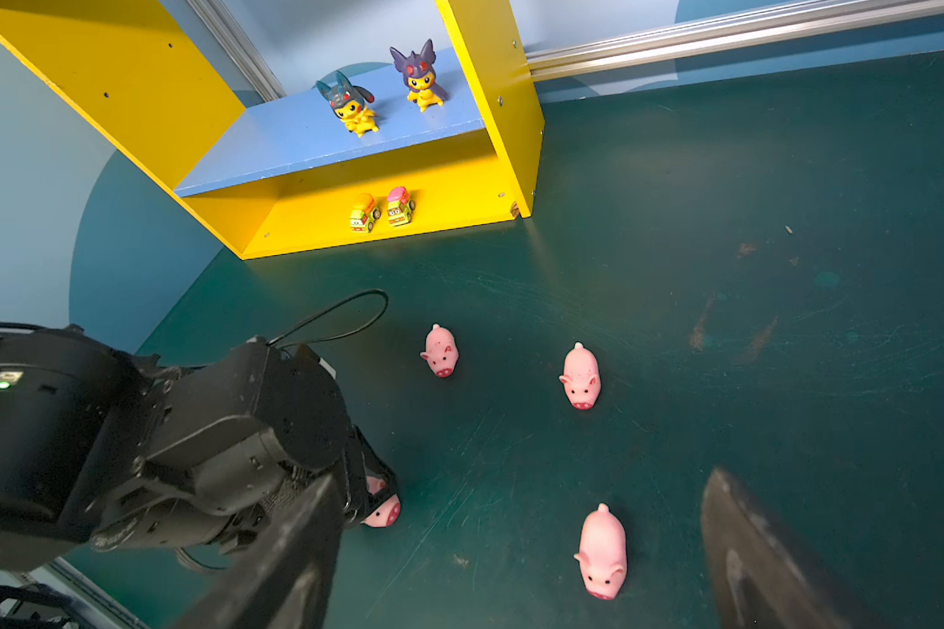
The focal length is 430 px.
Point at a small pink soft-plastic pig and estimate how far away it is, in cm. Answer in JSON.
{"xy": [603, 539], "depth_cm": 29.4}
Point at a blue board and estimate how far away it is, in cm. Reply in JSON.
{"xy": [288, 135], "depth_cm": 60.9}
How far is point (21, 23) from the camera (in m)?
0.483
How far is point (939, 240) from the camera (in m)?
0.369
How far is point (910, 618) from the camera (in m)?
0.244
